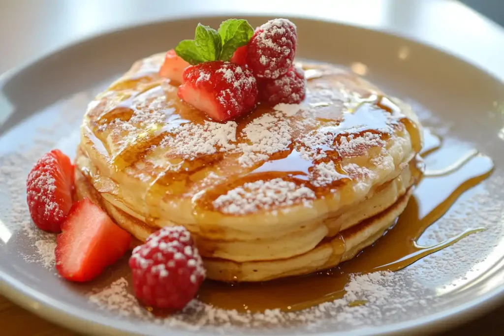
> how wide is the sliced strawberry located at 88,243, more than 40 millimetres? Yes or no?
no
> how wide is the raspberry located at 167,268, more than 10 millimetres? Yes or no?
yes
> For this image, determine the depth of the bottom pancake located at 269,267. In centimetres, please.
Estimated at 22.6 centimetres.
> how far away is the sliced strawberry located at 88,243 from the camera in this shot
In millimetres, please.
224 millimetres.
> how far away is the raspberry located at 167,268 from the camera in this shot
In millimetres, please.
Estimated at 205 millimetres.
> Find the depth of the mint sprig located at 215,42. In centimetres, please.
24.5 centimetres, roughly.
